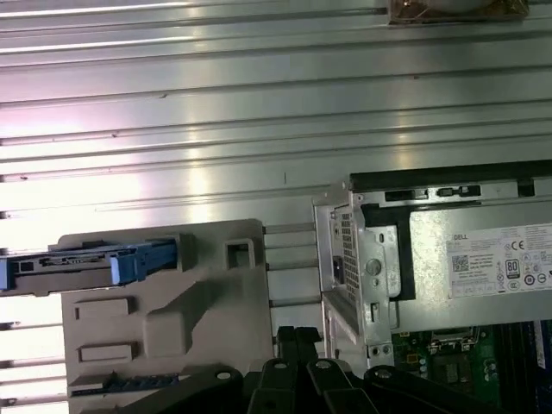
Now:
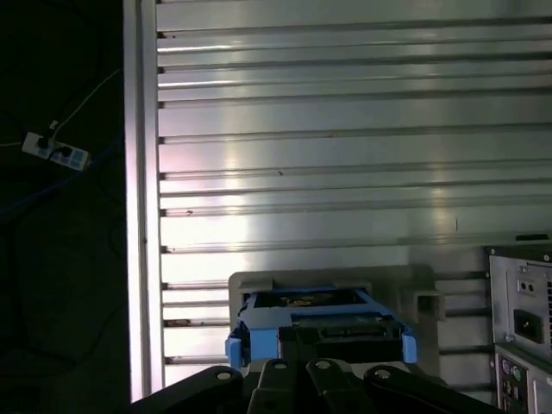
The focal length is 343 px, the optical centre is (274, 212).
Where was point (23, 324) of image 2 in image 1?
out of view
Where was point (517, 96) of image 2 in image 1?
[342, 51]
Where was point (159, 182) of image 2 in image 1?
out of view
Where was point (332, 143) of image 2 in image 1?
[162, 105]
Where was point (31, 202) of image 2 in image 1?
out of view
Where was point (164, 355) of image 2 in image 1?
[1, 320]
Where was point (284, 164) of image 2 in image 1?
[116, 127]
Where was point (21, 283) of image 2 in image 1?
out of view
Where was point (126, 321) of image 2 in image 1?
hidden
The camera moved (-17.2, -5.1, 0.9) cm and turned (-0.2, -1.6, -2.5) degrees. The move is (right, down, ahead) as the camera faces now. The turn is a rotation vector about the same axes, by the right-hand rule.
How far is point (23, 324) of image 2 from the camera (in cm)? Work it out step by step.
In image 1: out of view, so can't triangulate
Depth by eye ~ 119.2 cm
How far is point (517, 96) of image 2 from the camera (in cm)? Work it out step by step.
In image 1: (342, 51)
Lens distortion: small
With the camera's turn undone = (342, 51) rotated by (0.2, 1.6, 2.5) degrees = (359, 52)
Disparity in x = 359 - 517 = -158 px
Pixels from centre = 359 - 274 = 85 px
Depth = (focal length * move right - pixels from centre * move ahead) / disparity = (343 * (-17.2) - 85 * 0.9) / (-158) = (-5899.6 - 76.5) / (-158) = -5976.1 / (-158) = 37.8 cm
